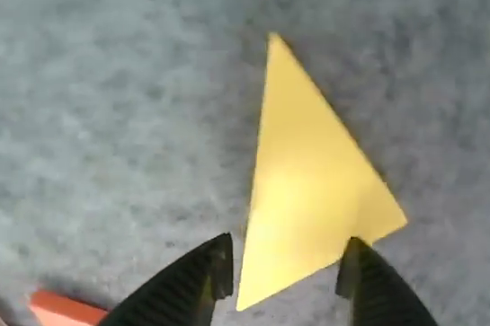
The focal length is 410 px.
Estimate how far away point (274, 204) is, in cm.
13.5
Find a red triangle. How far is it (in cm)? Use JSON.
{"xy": [68, 319], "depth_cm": 15.5}
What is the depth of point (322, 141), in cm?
12.3
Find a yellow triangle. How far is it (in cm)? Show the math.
Position in the image: (320, 195)
Edges: (255, 172), (387, 188)
Apparent size = sqrt((387 - 255)^2 + (188 - 172)^2) = 133 px
True size: about 4.2 cm
Depth = focal length * true size / apparent size = 410 * 4.2 / 133 = 12.9 cm
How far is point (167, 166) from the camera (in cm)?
12.9
